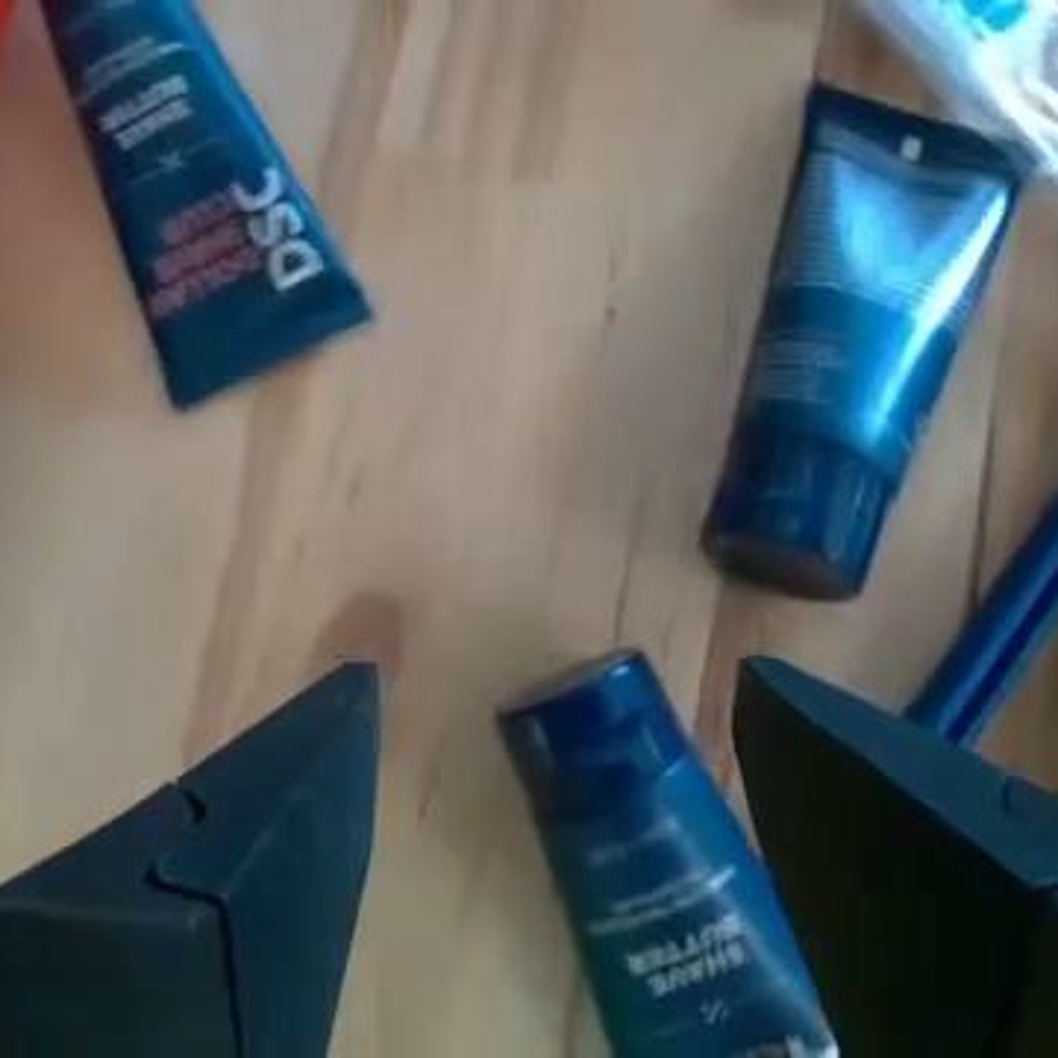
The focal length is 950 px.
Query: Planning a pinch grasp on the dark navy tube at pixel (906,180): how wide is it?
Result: 0.033 metres
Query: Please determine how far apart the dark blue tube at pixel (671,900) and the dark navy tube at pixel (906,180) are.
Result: 0.140 metres
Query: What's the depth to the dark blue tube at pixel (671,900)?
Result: 0.155 metres
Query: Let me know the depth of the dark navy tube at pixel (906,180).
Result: 0.181 metres
